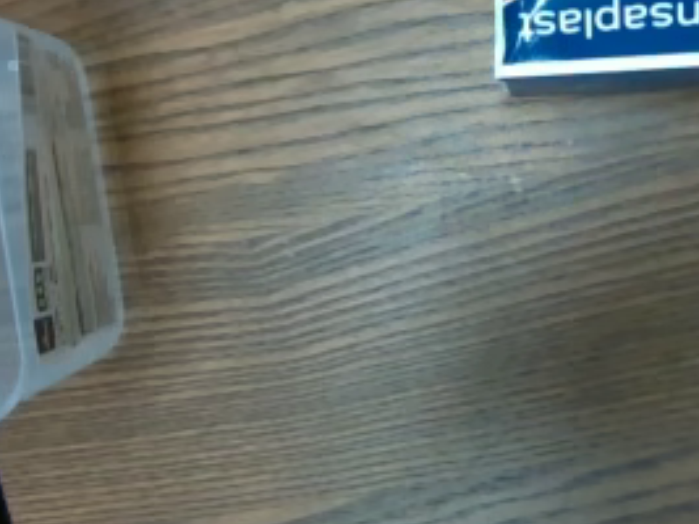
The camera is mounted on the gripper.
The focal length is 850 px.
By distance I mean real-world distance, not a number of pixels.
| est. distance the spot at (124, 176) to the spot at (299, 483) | 12.0 centimetres |
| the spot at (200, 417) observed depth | 29.8 centimetres |
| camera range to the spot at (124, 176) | 29.5 centimetres |
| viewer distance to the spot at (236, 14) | 28.0 centimetres |
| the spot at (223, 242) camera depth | 29.0 centimetres |
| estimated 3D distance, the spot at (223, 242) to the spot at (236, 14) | 7.6 centimetres |
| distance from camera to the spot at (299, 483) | 29.3 centimetres |
